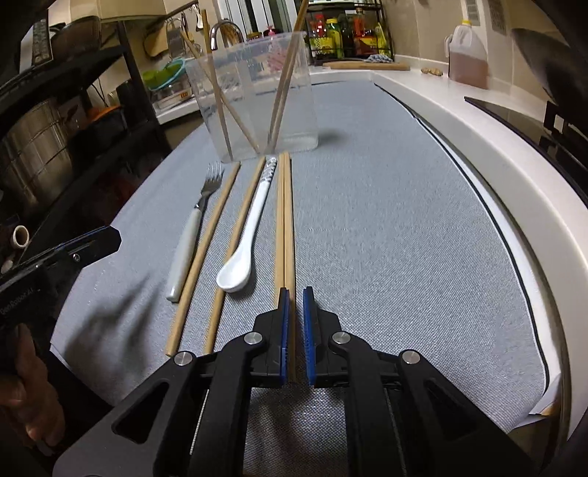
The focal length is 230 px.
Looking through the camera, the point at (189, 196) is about 0.250 meters away.
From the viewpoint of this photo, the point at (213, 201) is 0.231 meters away.
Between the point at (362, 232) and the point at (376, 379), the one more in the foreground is the point at (376, 379).
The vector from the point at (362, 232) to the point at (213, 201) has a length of 0.158 meters.
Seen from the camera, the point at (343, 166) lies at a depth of 0.232 meters.
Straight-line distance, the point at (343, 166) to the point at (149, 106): 0.852 meters.
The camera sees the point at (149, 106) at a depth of 0.627 meters.
